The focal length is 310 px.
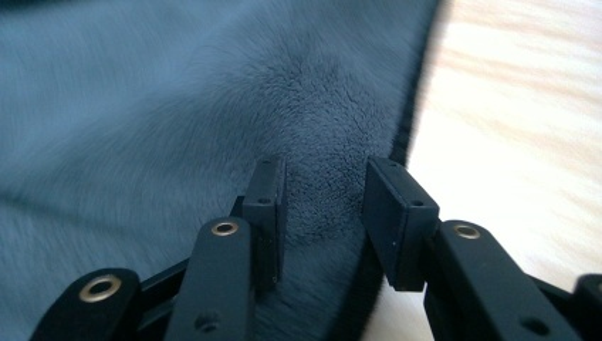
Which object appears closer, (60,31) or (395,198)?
(395,198)

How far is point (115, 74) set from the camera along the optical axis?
6.03 inches

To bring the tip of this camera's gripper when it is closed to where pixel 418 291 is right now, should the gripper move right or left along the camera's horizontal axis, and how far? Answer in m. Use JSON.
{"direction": "right", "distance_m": 0.021}

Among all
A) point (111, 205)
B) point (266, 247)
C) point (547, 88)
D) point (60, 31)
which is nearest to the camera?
point (266, 247)

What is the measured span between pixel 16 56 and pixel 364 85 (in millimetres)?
180

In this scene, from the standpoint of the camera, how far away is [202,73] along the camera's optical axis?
5.42 inches

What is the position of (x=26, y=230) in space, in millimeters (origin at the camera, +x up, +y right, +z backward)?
(-20, -89, -100)

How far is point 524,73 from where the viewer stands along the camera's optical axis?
0.493ft

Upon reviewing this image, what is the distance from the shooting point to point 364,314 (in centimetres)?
8.6

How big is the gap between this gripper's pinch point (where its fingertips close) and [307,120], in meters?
0.030

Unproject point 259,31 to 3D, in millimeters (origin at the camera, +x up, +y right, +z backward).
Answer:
(67, -20, -149)

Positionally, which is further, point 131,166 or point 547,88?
point 547,88

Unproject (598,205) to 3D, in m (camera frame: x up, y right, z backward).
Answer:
(-0.014, 0.116, -0.119)

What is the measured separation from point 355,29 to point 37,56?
16.6 centimetres

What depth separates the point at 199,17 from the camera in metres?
0.166

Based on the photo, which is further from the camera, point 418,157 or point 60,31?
point 60,31

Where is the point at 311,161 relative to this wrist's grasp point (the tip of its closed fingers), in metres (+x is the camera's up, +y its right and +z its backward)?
(0.010, -0.005, 0.000)

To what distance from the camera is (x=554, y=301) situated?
6.3 centimetres

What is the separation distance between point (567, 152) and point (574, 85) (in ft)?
0.140

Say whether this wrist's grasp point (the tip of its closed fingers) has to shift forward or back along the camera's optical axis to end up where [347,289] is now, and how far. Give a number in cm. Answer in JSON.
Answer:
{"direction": "back", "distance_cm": 2.2}

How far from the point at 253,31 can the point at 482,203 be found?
0.126 meters

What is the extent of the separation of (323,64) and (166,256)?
0.334 feet

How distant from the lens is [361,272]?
9.2 centimetres

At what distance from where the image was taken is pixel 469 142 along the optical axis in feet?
0.422

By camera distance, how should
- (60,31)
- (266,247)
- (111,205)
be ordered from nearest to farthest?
(266,247), (111,205), (60,31)

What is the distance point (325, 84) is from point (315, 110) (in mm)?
15

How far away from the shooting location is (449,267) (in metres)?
0.062
